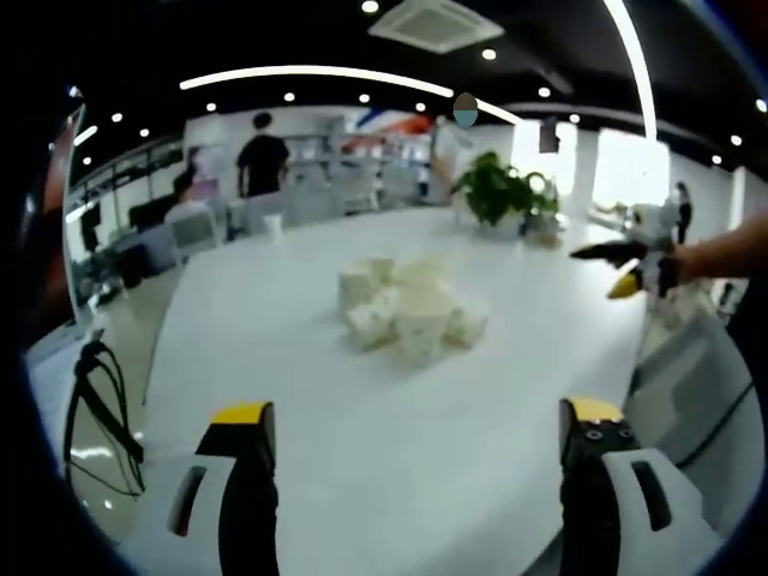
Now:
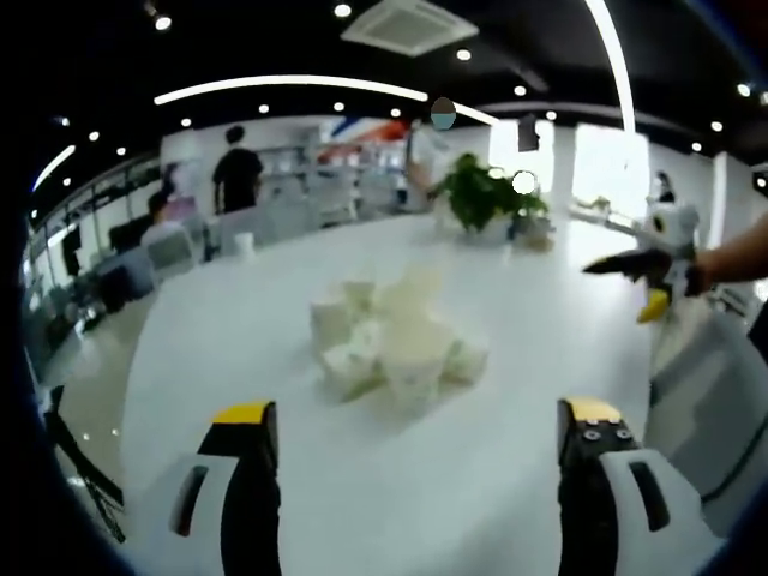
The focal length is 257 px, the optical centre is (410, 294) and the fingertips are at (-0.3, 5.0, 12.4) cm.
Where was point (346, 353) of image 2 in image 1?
[368, 312]
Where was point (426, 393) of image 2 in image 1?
[430, 346]
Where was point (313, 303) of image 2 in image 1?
[341, 272]
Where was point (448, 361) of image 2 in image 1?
[450, 325]
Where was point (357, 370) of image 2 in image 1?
[376, 327]
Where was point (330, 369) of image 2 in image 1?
[354, 326]
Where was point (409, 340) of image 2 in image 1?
[420, 302]
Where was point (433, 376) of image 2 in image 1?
[437, 332]
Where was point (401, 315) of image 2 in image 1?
[415, 284]
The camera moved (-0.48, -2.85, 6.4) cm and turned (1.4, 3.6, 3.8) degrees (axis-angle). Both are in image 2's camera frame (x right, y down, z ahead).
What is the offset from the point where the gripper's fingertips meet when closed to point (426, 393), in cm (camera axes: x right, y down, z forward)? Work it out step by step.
In image 1: (430, 346)
Lens distortion: too large to triangulate
Depth by eye ≈ 24.3 cm
Right of the camera ≈ 1.6 cm
Down from the camera ≈ 9.8 cm
Offset = (right, down, depth) - fingertips = (1.6, 9.8, 24.3) - (-0.3, 5.0, 12.4) = (1.9, 4.8, 11.9) cm
Is that point where the fingertips would close? no
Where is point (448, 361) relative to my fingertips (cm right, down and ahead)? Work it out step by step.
In image 1: (450, 325)
Lens distortion: too large to triangulate
Depth by eye ≈ 28.7 cm
Right of the camera ≈ 4.4 cm
Down from the camera ≈ 7.7 cm
Offset = (right, down, depth) - fingertips = (4.4, 7.7, 28.7) - (-0.3, 5.0, 12.4) = (4.7, 2.7, 16.3) cm
Is that point where the fingertips would close? no
